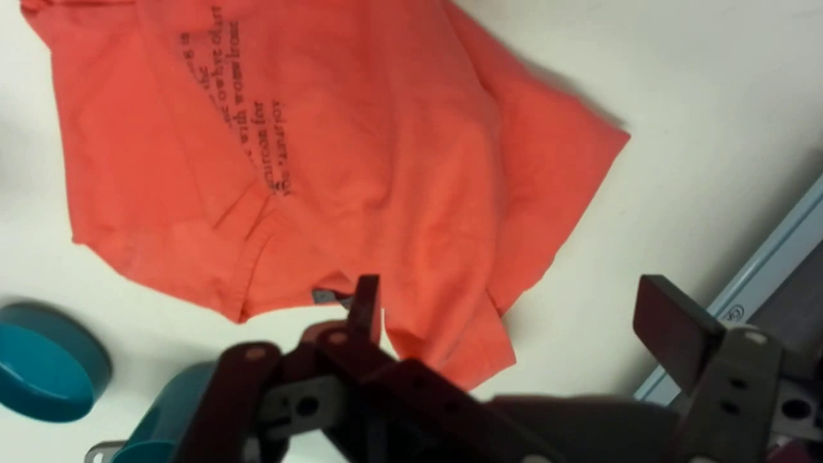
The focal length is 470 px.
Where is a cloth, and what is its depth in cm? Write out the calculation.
Position in the image: (316, 142)
Edges: (53, 79), (572, 227)
Apparent size = sqrt((572 - 53)**2 + (227 - 79)**2) = 540 px
Real size ~ 32.3 cm
Depth = focal length * real size / apparent size = 470 * 32.3 / 540 = 28.1 cm
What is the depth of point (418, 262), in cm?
29.2
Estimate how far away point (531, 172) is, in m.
0.269
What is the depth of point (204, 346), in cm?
40.1
